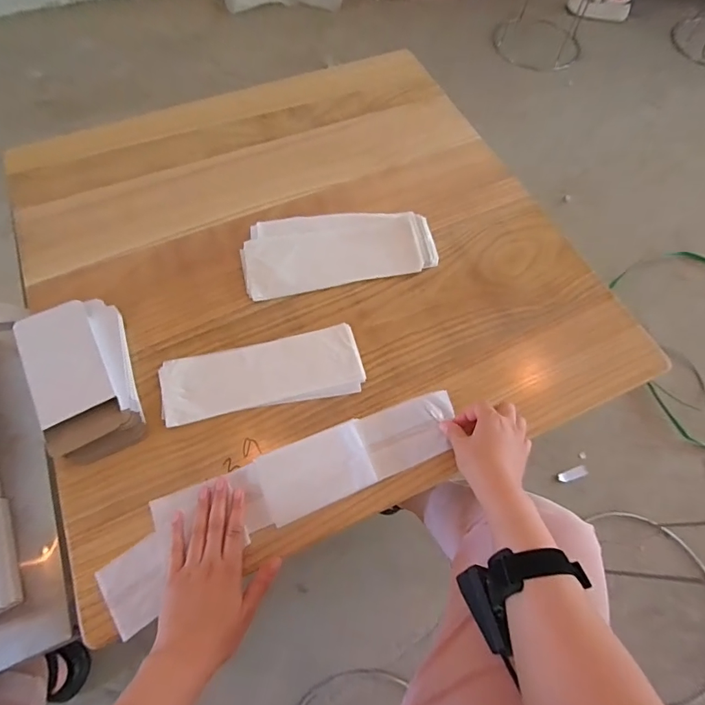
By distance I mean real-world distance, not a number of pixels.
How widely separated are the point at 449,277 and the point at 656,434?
0.82m

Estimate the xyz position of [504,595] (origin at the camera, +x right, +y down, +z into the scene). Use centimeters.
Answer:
(12.8, 20.4, 37.3)

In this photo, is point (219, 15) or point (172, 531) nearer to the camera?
point (172, 531)

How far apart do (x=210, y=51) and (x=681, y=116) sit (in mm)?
1799

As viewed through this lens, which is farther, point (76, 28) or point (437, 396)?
point (76, 28)

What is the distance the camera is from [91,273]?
0.64 m

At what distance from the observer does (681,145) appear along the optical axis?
1.55 meters

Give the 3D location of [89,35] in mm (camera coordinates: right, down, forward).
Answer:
(-1028, -1237, 1656)

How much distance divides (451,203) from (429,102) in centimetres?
23.5

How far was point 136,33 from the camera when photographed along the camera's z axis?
1596mm

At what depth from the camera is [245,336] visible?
0.60m

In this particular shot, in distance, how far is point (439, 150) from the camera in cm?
74.3

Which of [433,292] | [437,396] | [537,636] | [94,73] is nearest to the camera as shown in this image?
[537,636]

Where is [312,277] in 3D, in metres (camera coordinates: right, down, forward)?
(-0.060, -0.110, 0.637)

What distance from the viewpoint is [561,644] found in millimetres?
327

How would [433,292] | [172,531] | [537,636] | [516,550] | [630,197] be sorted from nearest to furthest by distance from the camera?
1. [537,636]
2. [516,550]
3. [172,531]
4. [433,292]
5. [630,197]

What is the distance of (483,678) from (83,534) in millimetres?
444

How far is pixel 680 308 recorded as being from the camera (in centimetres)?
130.8

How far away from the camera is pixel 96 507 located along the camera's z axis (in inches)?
19.84

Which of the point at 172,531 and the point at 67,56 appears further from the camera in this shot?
the point at 67,56

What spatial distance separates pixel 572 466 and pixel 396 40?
1.74 metres

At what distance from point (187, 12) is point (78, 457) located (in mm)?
1915

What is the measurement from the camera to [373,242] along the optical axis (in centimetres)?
65.5
